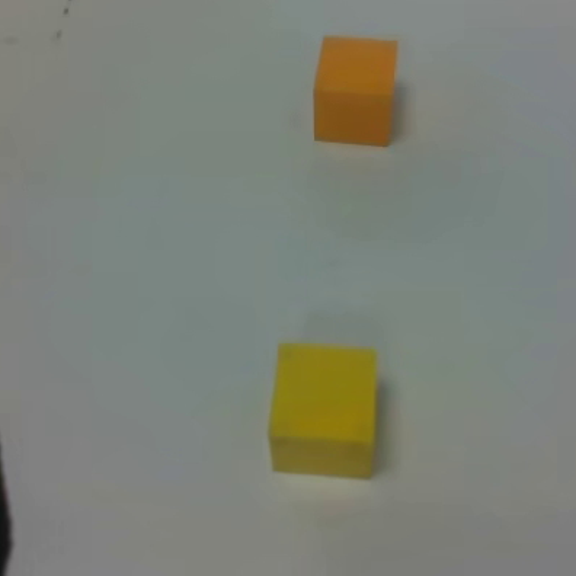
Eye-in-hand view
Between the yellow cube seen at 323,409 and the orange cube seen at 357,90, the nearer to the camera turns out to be the yellow cube.
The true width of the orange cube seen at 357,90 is 3.3 cm.
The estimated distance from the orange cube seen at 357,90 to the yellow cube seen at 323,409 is 14.4 cm.
